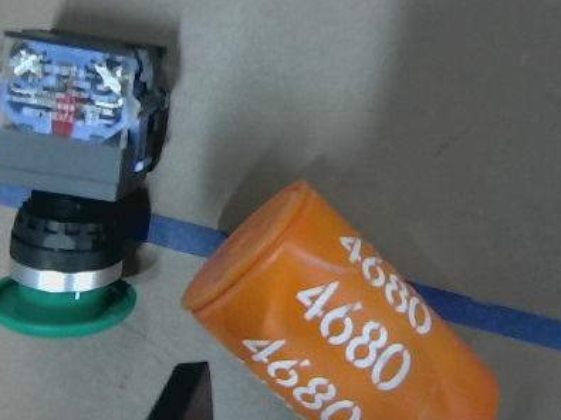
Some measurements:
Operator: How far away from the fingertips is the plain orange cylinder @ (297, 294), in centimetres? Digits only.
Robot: 3
